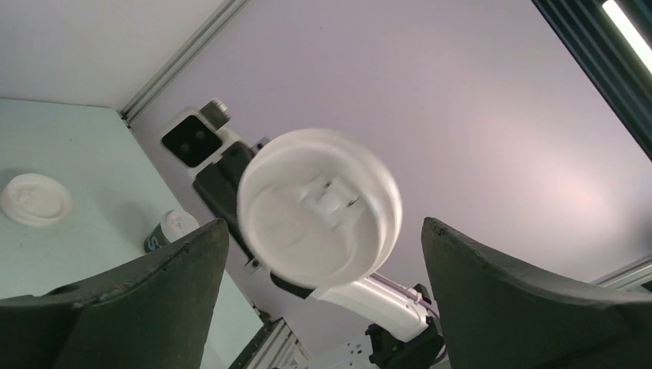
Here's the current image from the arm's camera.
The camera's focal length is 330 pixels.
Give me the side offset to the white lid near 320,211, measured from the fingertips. left: 0.002 metres
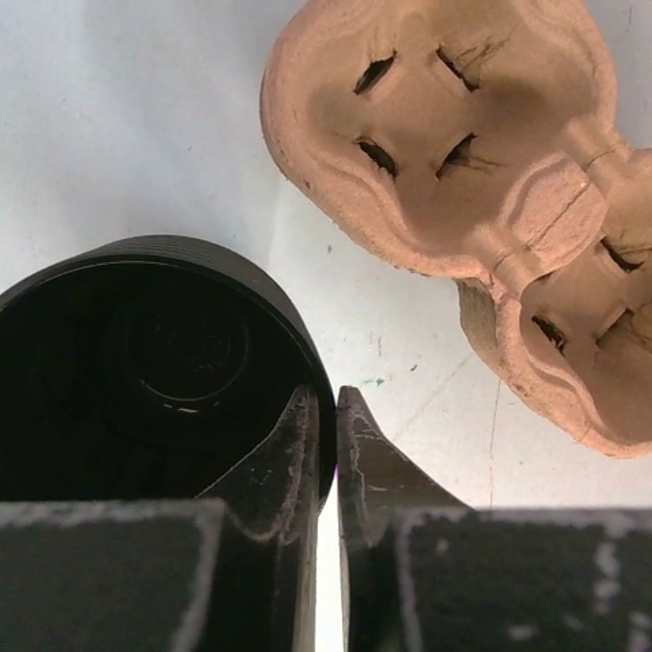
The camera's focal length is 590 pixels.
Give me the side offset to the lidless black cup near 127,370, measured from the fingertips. left: 0.074 metres
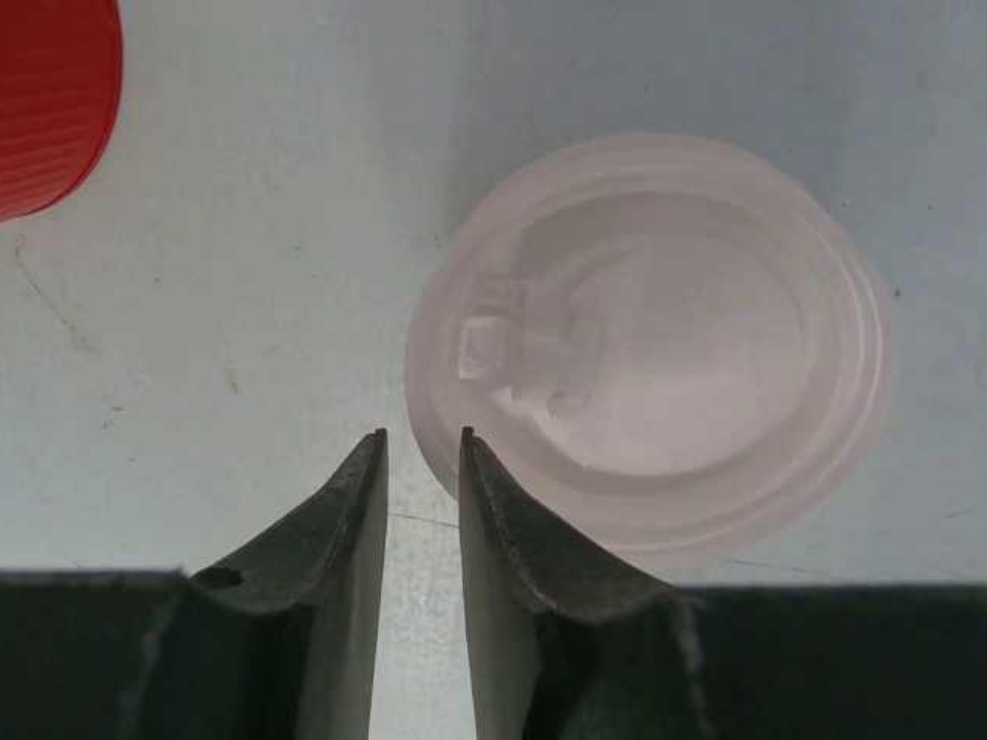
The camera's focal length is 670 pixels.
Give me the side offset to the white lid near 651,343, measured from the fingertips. right: 0.048 metres
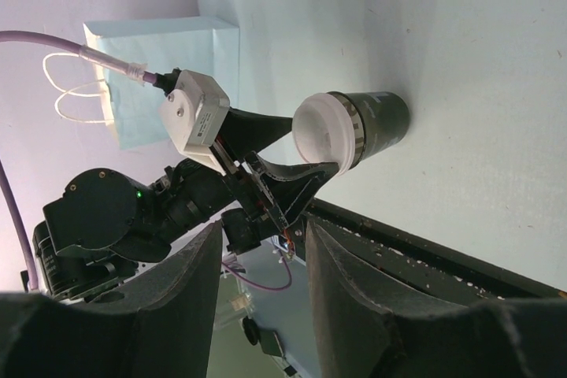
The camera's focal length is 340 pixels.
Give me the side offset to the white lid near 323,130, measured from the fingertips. right: 0.060 metres
